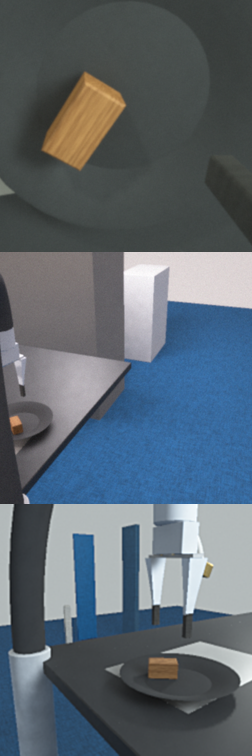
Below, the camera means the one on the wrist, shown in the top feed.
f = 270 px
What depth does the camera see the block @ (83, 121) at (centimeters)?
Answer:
16.0 cm
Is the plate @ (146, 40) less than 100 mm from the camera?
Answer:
no
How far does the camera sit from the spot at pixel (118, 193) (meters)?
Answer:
0.213 m
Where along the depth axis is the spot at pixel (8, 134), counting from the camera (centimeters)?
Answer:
17.8 cm
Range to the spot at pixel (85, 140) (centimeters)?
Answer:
16.5 cm
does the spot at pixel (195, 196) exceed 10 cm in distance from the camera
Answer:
yes
